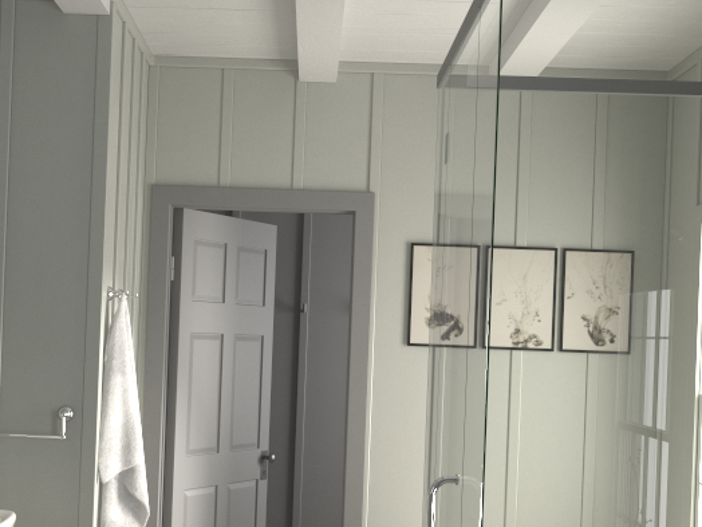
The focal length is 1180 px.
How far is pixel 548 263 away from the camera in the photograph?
8.13 ft

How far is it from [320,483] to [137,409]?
2.34 metres

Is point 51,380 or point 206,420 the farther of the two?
point 206,420

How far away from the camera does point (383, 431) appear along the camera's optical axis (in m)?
5.31

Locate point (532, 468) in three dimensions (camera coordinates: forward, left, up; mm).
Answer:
(2450, -372, -423)

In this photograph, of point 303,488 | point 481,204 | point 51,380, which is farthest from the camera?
point 303,488

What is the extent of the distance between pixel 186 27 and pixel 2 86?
2.92 ft

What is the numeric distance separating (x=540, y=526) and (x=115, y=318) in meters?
2.36

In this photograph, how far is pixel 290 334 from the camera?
663 centimetres

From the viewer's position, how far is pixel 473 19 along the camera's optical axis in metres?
2.93

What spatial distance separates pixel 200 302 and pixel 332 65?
4.16 ft

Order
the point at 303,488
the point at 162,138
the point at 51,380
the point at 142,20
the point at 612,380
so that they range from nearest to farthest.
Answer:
the point at 612,380 → the point at 51,380 → the point at 142,20 → the point at 162,138 → the point at 303,488

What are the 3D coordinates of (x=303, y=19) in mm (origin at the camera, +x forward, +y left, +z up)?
(4353, 175, 882)

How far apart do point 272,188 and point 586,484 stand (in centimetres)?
313

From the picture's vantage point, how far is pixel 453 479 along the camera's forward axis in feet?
9.25

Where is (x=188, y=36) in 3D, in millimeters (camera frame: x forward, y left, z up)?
(5032, 689, 955)

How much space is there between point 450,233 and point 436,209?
424 millimetres

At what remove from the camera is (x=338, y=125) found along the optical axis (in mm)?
5390

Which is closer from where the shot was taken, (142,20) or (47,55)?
(47,55)

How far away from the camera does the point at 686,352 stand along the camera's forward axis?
97.5 inches

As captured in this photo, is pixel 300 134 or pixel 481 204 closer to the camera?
pixel 481 204

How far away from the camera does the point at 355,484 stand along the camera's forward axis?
207 inches

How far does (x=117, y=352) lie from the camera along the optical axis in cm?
437
